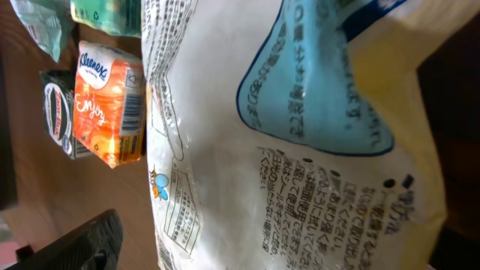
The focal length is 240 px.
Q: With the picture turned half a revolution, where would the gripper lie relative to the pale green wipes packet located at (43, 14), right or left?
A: left
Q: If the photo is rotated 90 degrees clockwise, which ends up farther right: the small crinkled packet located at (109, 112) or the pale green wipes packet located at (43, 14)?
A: the pale green wipes packet
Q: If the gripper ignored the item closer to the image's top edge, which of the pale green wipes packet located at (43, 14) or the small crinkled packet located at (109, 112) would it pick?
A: the small crinkled packet
